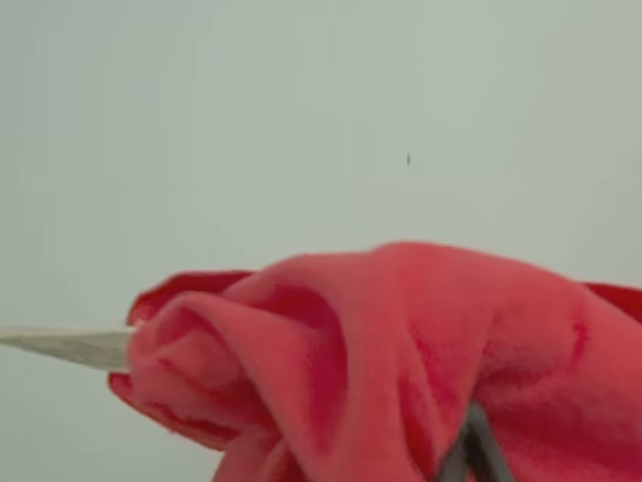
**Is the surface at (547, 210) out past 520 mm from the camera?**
Yep

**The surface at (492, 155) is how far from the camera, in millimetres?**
706

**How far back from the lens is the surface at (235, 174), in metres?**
0.584

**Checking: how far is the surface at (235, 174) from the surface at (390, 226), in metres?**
0.157

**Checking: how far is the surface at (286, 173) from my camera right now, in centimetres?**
60.4

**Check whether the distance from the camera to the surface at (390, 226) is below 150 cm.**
Yep

